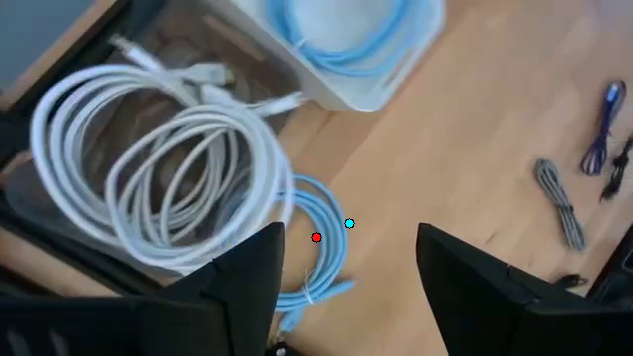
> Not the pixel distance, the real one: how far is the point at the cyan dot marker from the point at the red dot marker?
4.3 centimeters
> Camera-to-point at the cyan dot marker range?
38.0 centimeters
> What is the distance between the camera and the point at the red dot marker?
36.9 centimeters
